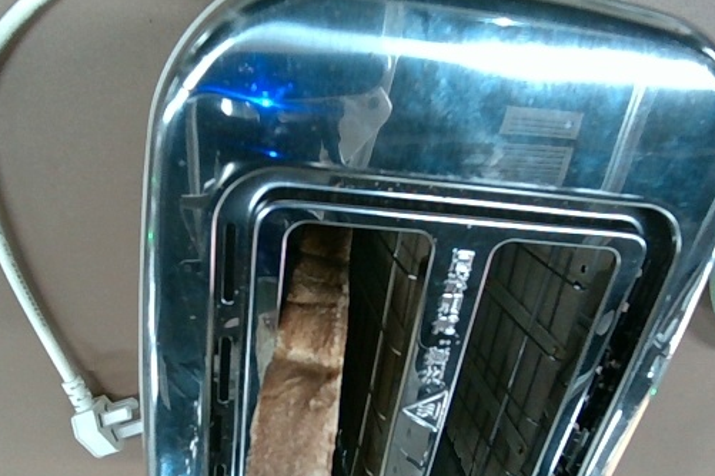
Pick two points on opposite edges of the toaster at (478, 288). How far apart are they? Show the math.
True size ≈ 14.9 cm
Opposite edges: (144, 260), (692, 307)
Apparent size = sqrt((692 - 144)^2 + (307 - 260)^2) = 550 px
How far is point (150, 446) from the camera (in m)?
0.156
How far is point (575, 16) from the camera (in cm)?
11.4
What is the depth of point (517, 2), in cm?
11.2
